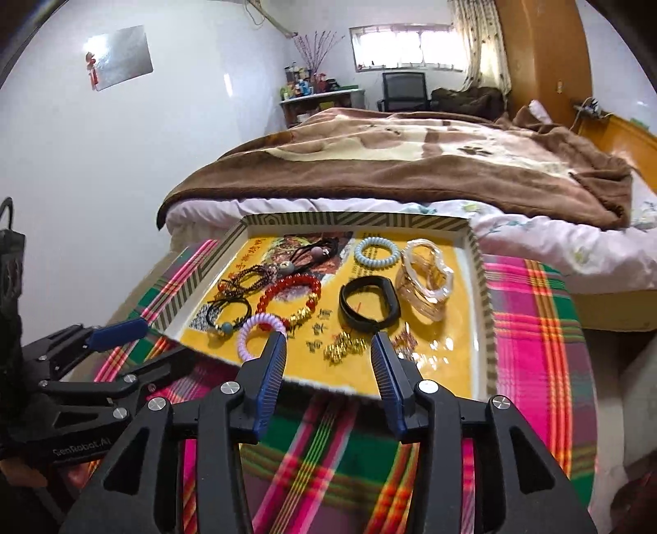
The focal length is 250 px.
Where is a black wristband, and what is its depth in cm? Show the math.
Pixel: (354, 319)
Endpoints: (342, 314), (396, 294)
Size in the image = √((396 - 342)² + (314 - 294)²) = 58 px
True size ≈ 5.2 cm
Distance from the camera = focal length × true size / size in the image = 250 × 5.2 / 58 = 22.4 cm
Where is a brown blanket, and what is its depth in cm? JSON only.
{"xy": [382, 143], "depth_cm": 81.3}
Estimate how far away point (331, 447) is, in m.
0.15
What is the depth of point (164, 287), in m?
0.34
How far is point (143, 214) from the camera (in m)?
1.11
